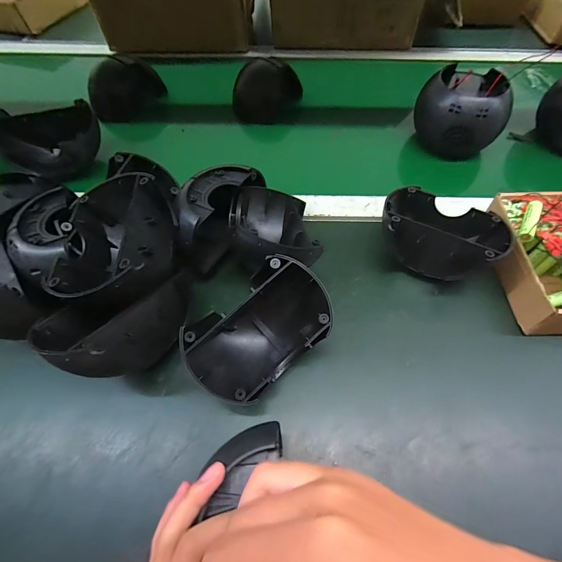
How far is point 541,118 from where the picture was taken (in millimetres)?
489

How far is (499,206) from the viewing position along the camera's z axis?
1.175 ft

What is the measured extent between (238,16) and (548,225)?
0.66 m

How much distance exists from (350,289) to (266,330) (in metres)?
0.11

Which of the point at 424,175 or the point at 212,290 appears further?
the point at 424,175

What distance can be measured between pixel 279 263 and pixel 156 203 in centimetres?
13.4

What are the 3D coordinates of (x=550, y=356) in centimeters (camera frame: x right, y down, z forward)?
(28.5, 8.0, 30.9)

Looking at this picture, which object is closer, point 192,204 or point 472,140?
point 192,204

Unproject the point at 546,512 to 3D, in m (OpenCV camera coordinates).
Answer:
(0.226, 0.197, 0.244)

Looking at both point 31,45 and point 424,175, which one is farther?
point 31,45

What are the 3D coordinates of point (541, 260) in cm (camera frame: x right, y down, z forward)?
(29.3, -2.2, 33.5)

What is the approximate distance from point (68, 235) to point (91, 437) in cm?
19.3

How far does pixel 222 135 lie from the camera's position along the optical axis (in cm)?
56.5

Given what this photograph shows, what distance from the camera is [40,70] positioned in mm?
723

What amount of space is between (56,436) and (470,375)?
0.40m

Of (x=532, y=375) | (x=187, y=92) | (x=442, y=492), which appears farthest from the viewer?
(x=187, y=92)

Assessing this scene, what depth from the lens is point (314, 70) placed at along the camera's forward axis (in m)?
0.56

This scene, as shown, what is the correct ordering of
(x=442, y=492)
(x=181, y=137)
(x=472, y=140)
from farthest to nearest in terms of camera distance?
(x=181, y=137)
(x=472, y=140)
(x=442, y=492)

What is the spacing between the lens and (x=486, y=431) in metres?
0.28

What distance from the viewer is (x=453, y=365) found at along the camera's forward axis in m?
0.31

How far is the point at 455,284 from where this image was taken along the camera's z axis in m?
0.36

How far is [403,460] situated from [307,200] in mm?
330

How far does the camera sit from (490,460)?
0.864ft
